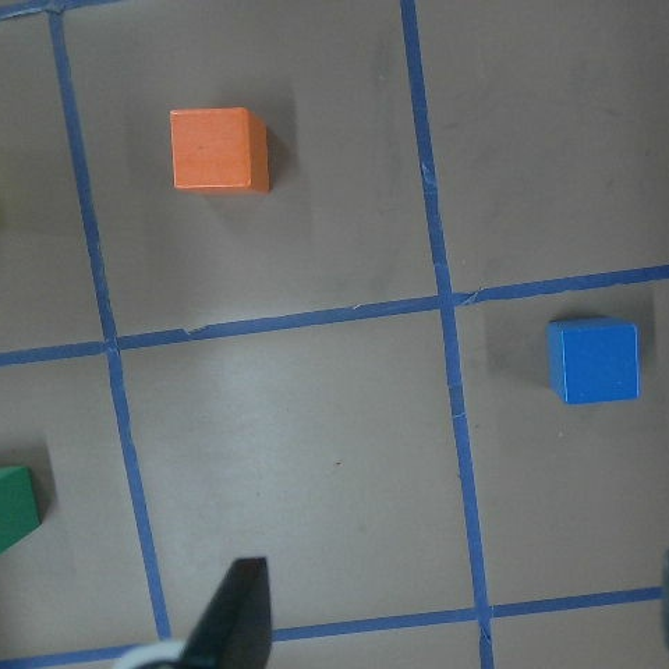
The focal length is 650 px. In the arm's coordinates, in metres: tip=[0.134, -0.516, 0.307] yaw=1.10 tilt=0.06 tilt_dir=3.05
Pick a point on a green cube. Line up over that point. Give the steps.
Green cube: pixel (0, 505)
Where the gripper would land: (441, 389)
Gap right in the picture ~ -0.308 m
Gap up in the picture ~ -0.070 m
Picture right, in the arm's axes = (cos(yaw), sin(yaw)) = (cos(1.10), sin(1.10)) = (0.454, 0.891)
Picture up, in the arm's axes = (-sin(yaw), cos(yaw)) = (-0.891, 0.454)
Move = gap right * picture right + gap up * picture up = -0.308 * (0.454, 0.891) + (-0.070) * (-0.891, 0.454) = (-0.077, -0.306) m
Target = tip + move = (0.134, -0.516) + (-0.077, -0.306) = (0.057, -0.822) m
Distance to move = sqrt((-0.077)**2 + (-0.306)**2) = 0.316 m
Already lined up (within 0.02 m)? 0.316 >= 0.02, so no
